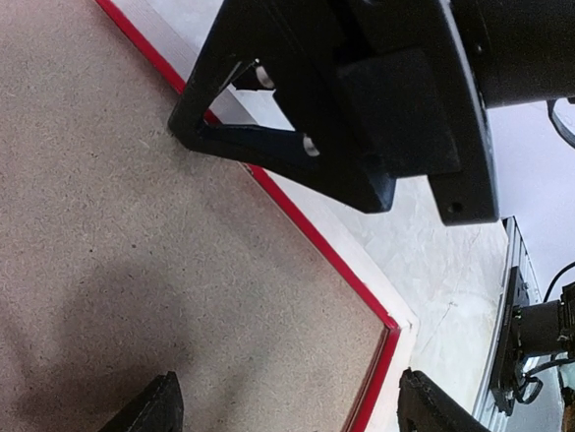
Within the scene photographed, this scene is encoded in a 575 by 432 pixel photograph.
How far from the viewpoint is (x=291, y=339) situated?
0.138 m

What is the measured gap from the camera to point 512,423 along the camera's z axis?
297 millimetres

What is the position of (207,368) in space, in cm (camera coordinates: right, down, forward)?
(-2.8, 5.3, 11.1)

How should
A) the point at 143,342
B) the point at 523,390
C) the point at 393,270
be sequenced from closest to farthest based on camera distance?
1. the point at 143,342
2. the point at 393,270
3. the point at 523,390

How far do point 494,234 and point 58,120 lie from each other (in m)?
0.448

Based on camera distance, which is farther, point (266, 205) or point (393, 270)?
point (393, 270)

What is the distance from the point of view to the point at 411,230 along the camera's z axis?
0.238 meters

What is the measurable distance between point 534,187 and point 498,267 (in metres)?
0.179

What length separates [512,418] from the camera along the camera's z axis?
0.298m

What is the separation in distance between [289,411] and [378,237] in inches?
4.67

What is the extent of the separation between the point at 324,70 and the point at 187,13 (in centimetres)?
13.7

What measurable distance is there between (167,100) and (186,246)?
59mm

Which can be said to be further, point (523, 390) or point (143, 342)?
point (523, 390)

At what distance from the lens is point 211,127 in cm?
11.8

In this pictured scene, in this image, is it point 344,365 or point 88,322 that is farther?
point 344,365

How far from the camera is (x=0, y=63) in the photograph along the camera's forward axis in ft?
0.283

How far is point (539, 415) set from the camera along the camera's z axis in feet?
1.284

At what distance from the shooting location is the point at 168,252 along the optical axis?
11.3cm

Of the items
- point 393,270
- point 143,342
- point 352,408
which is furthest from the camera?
point 393,270

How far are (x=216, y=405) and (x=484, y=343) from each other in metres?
0.284

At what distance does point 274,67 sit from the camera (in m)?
0.074

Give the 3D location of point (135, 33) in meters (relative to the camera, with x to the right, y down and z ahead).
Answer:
(-0.063, -0.076, 0.122)

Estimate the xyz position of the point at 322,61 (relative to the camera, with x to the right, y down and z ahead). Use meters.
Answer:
(0.007, -0.031, 0.065)
